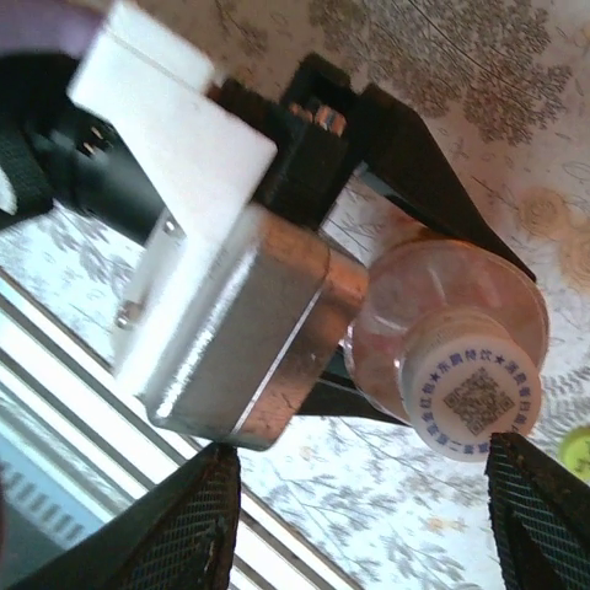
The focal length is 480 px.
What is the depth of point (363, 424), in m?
0.305
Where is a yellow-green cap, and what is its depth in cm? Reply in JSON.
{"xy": [588, 451], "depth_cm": 28.6}
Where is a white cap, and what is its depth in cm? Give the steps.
Pixel: (470, 384)
Opposite edges: (409, 418), (520, 348)
Size in pixels = √((520 − 409)² + (418 − 348)²) = 131 px
Real size ≈ 2.7 cm
Distance = focal length × real size ÷ size in pixels = 480 × 2.7 ÷ 131 = 9.9 cm
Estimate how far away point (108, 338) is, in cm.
31.0
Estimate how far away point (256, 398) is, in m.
0.083
